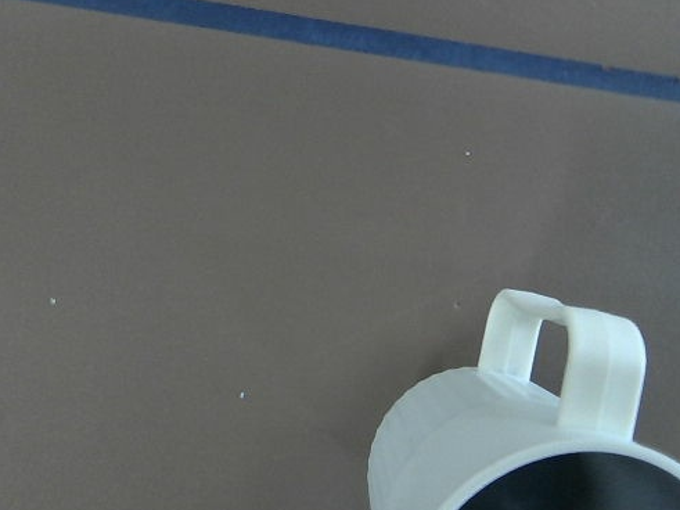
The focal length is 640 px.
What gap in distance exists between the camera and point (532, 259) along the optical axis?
23.6 centimetres

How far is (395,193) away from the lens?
22.9 cm

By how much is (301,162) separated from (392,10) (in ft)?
0.20

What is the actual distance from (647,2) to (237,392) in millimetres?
204

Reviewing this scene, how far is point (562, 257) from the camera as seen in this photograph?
0.775 ft

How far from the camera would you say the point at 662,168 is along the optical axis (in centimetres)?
23.5

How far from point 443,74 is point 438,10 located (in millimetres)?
22

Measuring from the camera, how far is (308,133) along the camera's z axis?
0.23 m

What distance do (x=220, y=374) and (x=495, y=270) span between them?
107 millimetres

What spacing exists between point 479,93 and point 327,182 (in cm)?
6.3

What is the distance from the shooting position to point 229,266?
0.754 feet

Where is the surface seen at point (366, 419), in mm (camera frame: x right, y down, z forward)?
(10, 61, 238)

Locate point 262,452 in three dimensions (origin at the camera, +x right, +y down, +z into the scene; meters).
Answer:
(-0.028, 0.072, 0.237)

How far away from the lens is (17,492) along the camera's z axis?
233mm

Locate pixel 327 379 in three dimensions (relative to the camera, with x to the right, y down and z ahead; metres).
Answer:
(-0.005, 0.045, 0.236)

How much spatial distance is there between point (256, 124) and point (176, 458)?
0.12m

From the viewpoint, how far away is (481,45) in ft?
0.75

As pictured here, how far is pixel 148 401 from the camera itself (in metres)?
0.23
